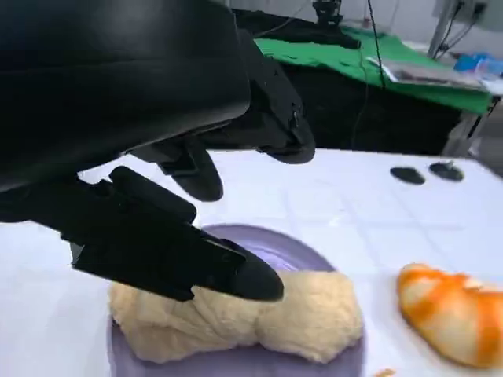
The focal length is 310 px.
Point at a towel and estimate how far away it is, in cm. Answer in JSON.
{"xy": [236, 319], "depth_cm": 20.7}
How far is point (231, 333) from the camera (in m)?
0.208
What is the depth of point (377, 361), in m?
0.248
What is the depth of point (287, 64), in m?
0.749
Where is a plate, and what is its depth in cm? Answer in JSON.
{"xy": [306, 254], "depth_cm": 30.6}
